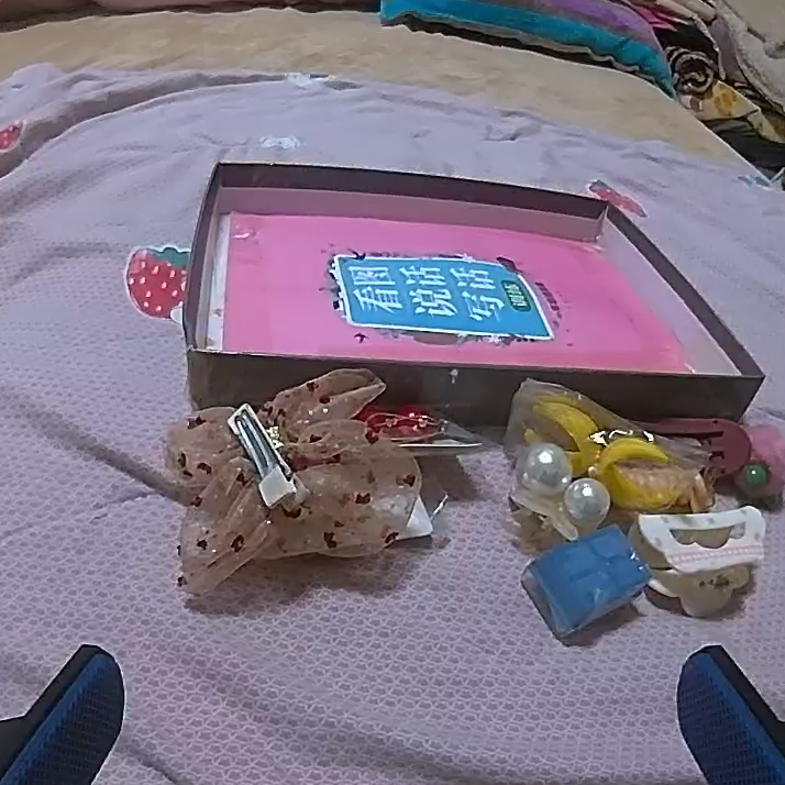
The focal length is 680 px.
* **true width of the small blue box:** 3 centimetres
